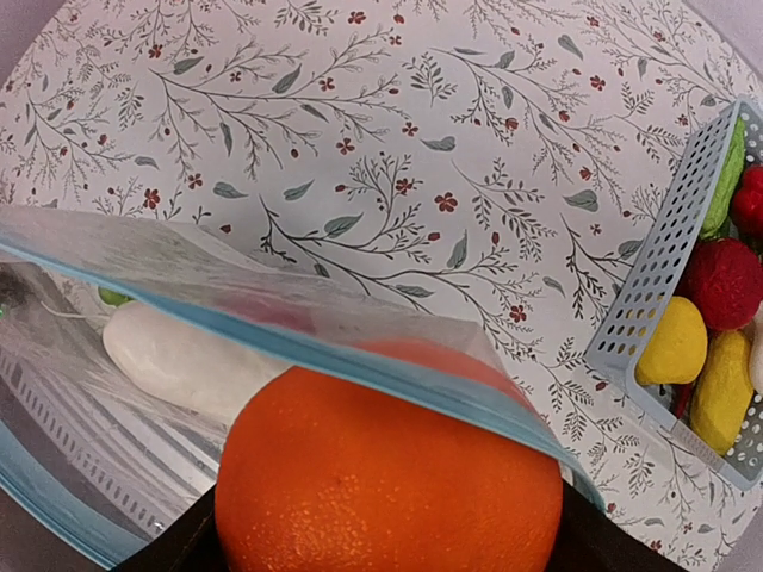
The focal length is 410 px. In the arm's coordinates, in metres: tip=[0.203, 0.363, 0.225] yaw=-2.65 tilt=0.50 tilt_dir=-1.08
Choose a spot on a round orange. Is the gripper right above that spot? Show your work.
Round orange: at (346, 477)
Where the gripper would land: (387, 368)
Offset right in the image ≈ -0.006 m
Offset up in the image ≈ 0.020 m, after correcting for the viewing angle (in raw pixels, the point is below the landing spot)
Image right, in the arm's axes = (cos(yaw), sin(yaw)) = (cos(-2.65), sin(-2.65)) = (-0.882, -0.472)
Image up, in the arm's axes = (-sin(yaw), cos(yaw)) = (0.472, -0.882)
Move = offset right × image right + offset up × image up = -0.006 × (-0.882, -0.472) + 0.020 × (0.472, -0.882) = (0.015, -0.015) m
New position = tip + move = (0.203, 0.363) + (0.015, -0.015) = (0.218, 0.348) m
Distance to move = √(0.015² + (-0.015)²) = 0.021 m
Lined up (within 0.02 m)? 0.021 ≥ 0.02, so no
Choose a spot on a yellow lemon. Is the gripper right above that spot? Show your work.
Yellow lemon: at (674, 356)
Where the gripper would land: (387, 368)
Offset right in the image ≈ 0.201 m
Offset up in the image ≈ 0.003 m
Image right, in the arm's axes = (cos(yaw), sin(yaw)) = (cos(-2.65), sin(-2.65)) = (-0.882, -0.472)
Image up, in the arm's axes = (-sin(yaw), cos(yaw)) = (0.472, -0.882)
Move = offset right × image right + offset up × image up = 0.201 × (-0.882, -0.472) + 0.003 × (0.472, -0.882) = (-0.176, -0.098) m
New position = tip + move = (0.203, 0.363) + (-0.176, -0.098) = (0.027, 0.265) m
Distance to move = √((-0.176)² + (-0.098)²) = 0.201 m
Lined up (within 0.02 m)? 0.201 ≥ 0.02, so no
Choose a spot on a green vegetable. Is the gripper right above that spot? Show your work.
Green vegetable: at (717, 215)
Where the gripper would land: (387, 368)
Offset right in the image ≈ 0.273 m
Offset up in the image ≈ 0.110 m
Image right, in the arm's axes = (cos(yaw), sin(yaw)) = (cos(-2.65), sin(-2.65)) = (-0.882, -0.472)
Image up, in the arm's axes = (-sin(yaw), cos(yaw)) = (0.472, -0.882)
Move = offset right × image right + offset up × image up = 0.273 × (-0.882, -0.472) + 0.110 × (0.472, -0.882) = (-0.189, -0.226) m
New position = tip + move = (0.203, 0.363) + (-0.189, -0.226) = (0.014, 0.137) m
Distance to move = √((-0.189)² + (-0.226)²) = 0.295 m
Lined up (within 0.02 m)? 0.295 ≥ 0.02, so no
